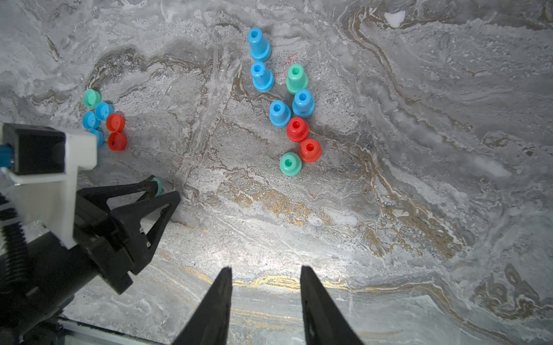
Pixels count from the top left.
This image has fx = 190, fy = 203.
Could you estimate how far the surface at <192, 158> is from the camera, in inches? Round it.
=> That's 11 in.
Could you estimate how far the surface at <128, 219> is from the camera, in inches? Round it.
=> That's 8 in.
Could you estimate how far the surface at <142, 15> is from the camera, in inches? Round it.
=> That's 12 in.
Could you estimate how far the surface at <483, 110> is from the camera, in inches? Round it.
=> That's 8 in.
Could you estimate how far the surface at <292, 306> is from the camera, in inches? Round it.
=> That's 9 in.
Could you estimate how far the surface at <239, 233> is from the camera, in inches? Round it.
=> That's 10 in.
